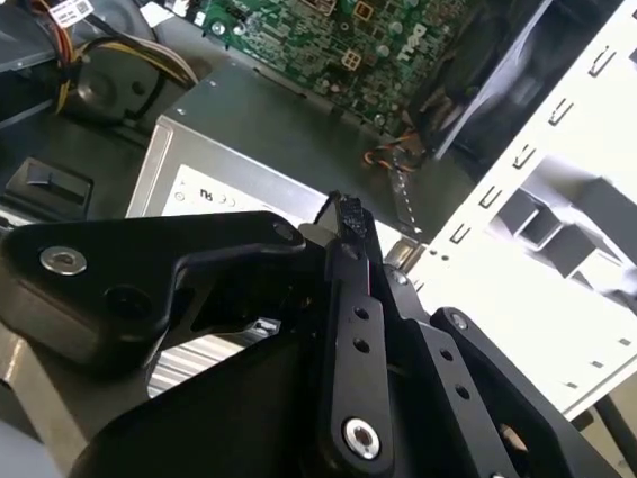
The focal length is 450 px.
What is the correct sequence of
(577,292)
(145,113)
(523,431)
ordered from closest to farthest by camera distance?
(523,431) → (145,113) → (577,292)

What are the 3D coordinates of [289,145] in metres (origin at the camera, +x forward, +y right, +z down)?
(0.249, -0.016, -0.052)

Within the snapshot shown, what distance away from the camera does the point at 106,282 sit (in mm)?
71

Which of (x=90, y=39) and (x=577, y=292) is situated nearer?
(x=90, y=39)

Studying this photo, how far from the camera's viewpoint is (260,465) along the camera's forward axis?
61 mm

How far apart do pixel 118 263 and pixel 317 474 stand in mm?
47

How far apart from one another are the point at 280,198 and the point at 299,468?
16.7 centimetres

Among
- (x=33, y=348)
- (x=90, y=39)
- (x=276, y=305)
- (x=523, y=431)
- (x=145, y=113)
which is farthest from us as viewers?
(x=145, y=113)

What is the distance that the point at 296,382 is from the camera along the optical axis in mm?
78

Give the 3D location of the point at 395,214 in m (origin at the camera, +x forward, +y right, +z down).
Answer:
(0.242, 0.042, -0.013)

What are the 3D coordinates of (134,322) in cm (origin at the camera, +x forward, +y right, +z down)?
(6.8, -2.8, 1.3)

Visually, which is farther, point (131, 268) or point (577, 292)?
point (577, 292)

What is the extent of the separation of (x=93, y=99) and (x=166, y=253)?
32.5 cm

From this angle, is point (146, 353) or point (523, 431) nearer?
point (146, 353)

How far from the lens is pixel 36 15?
0.299 m

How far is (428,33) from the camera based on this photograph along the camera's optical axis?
308 mm

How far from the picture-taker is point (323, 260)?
117mm

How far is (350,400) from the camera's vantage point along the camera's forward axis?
0.068 meters

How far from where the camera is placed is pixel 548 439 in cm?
8.4

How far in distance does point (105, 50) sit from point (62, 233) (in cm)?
30.9

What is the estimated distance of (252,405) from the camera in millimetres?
69

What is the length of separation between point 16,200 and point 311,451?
0.749ft

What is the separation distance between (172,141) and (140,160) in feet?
0.536
